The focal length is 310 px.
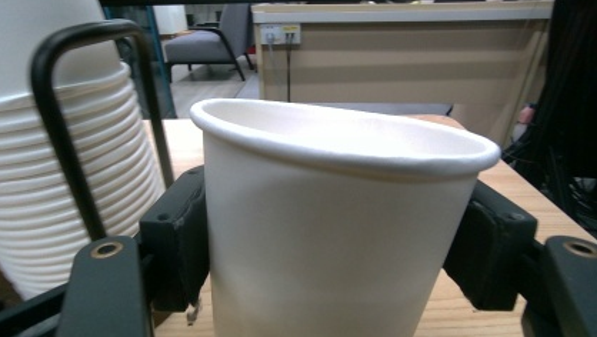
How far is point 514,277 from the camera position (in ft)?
0.23

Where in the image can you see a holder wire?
(64, 139)

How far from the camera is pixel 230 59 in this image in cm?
305.5

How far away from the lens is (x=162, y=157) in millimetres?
173

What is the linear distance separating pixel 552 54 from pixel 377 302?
1331 mm

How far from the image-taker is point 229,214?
6.4 cm

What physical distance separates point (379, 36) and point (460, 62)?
39.2 centimetres

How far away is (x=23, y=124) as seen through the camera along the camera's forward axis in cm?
10.1

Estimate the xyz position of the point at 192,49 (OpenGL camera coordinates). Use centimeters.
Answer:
(-103.6, 116.3, -300.1)

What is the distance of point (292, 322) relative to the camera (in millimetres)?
67

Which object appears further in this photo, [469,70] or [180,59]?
[180,59]

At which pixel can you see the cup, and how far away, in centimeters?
(337,224), 5.5 centimeters

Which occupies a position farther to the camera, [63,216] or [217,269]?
[63,216]

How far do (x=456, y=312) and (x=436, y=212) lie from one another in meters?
0.12

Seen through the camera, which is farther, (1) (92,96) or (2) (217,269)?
(1) (92,96)

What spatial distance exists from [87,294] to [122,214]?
0.10 meters

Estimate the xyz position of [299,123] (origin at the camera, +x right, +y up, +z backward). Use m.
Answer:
(0.000, 0.018, -0.123)

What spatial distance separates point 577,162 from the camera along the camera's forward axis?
3.630 feet

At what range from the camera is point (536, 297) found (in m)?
0.06
